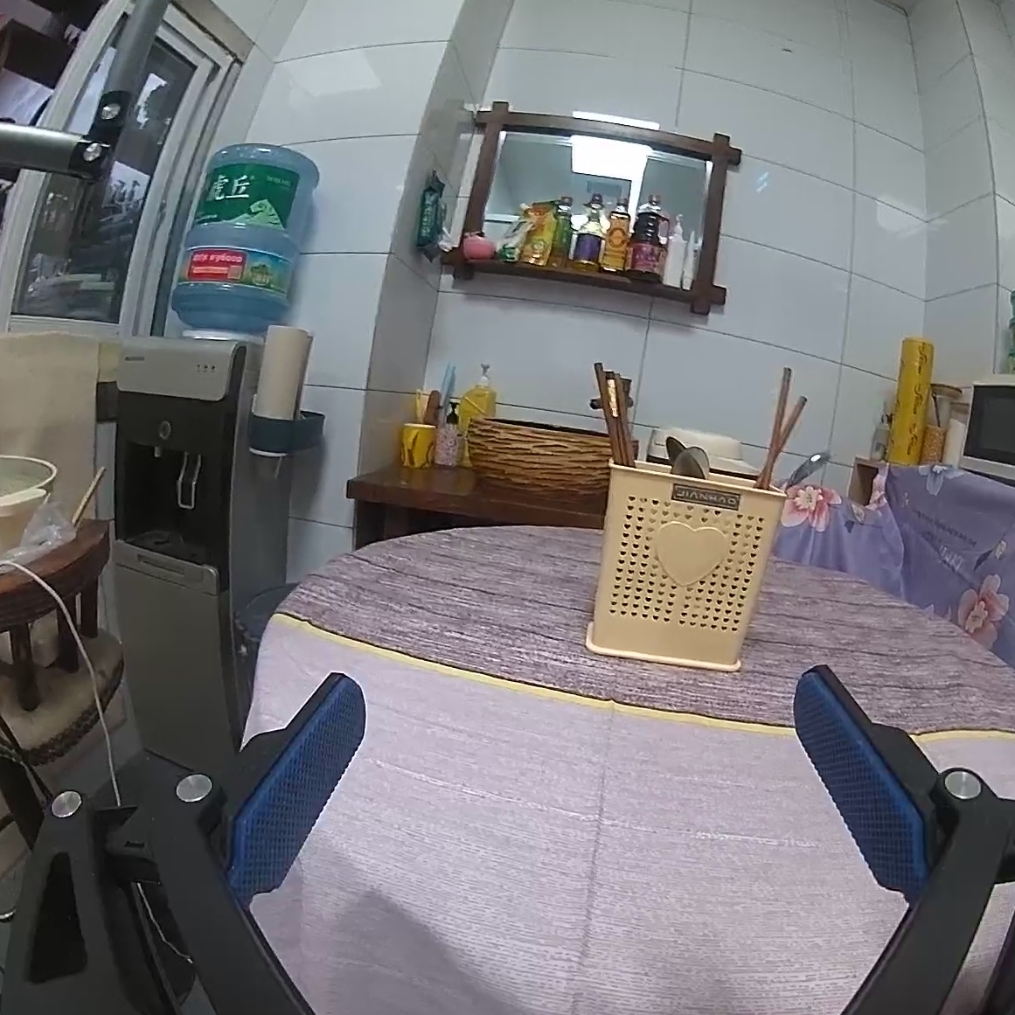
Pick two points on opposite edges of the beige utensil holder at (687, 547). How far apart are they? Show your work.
Real size ≈ 12.9 cm
Edges: (602, 555), (762, 579)
Size in pixels = √((762 - 602)² + (579 - 555)²) = 162 px
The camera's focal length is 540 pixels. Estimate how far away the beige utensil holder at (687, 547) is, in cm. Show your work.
Depth = focal length · real size / size in pixels = 540 · 12.9 / 162 = 43.0 cm
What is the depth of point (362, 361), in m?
1.03
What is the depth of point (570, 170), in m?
1.31
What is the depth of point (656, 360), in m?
1.42
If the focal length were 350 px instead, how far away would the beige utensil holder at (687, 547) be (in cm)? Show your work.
Depth = focal length · real size / size in pixels = 350 · 12.9 / 162 = 27.9 cm
